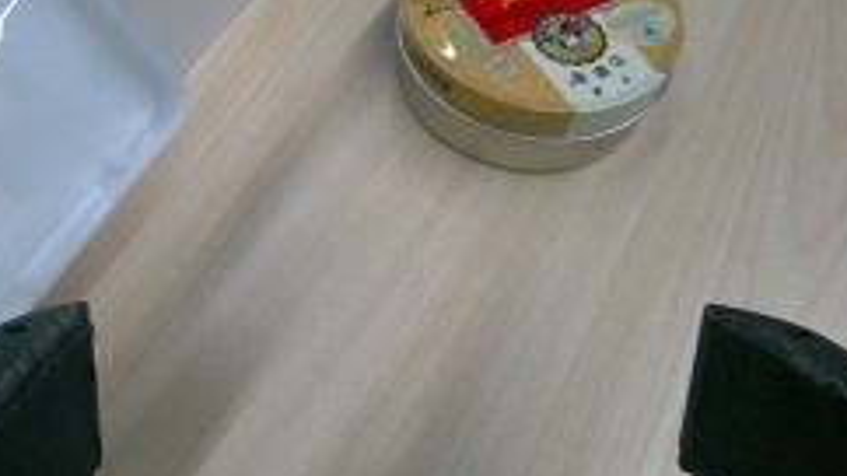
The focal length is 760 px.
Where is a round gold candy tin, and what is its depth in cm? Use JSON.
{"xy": [540, 8], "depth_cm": 18.8}
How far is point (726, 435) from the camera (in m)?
0.088
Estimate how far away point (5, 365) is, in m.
0.078
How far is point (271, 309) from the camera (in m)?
0.176
